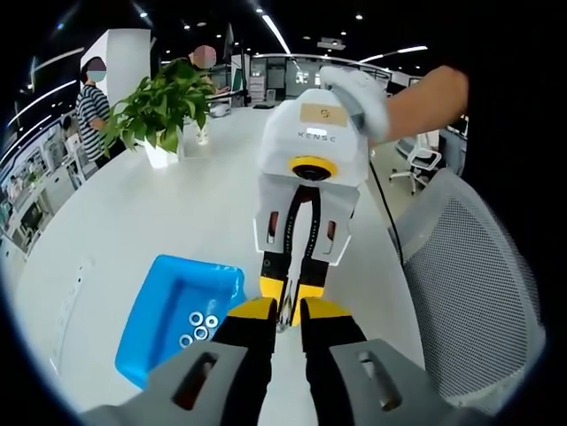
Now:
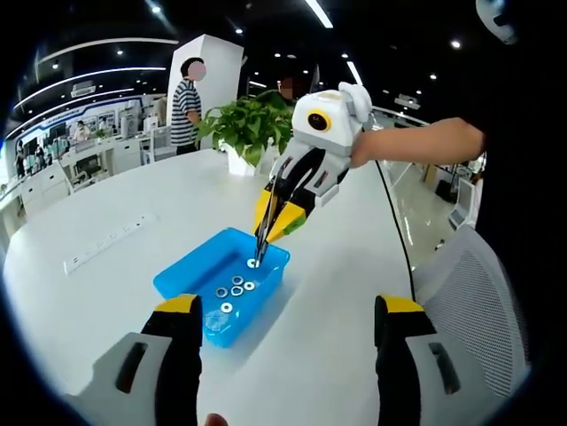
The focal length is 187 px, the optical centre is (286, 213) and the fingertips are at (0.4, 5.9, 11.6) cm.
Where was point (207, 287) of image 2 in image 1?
[169, 339]
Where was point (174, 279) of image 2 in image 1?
[132, 347]
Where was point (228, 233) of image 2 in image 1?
[163, 261]
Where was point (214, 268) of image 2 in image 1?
[166, 310]
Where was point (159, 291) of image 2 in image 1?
[125, 375]
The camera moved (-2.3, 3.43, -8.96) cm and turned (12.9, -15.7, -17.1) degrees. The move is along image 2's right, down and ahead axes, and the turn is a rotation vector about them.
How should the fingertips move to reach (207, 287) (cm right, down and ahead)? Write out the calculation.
Match in image 1: (169, 339)
Lens distortion: too large to triangulate
Estimated depth ≈ 25.0 cm
Right of the camera ≈ -11.9 cm
Down from the camera ≈ 11.1 cm
From the fingertips = (right, down, depth) - fingertips = (-11.9, 11.1, 25.0) - (0.4, 5.9, 11.6) = (-12.3, 5.2, 13.4) cm
Between the fingers? no
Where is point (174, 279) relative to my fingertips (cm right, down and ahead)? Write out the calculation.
Match in image 1: (132, 347)
Lens distortion: too large to triangulate
Estimated depth ≈ 21.2 cm
Right of the camera ≈ -15.4 cm
Down from the camera ≈ 9.0 cm
From the fingertips = (right, down, depth) - fingertips = (-15.4, 9.0, 21.2) - (0.4, 5.9, 11.6) = (-15.8, 3.1, 9.6) cm
Between the fingers? no
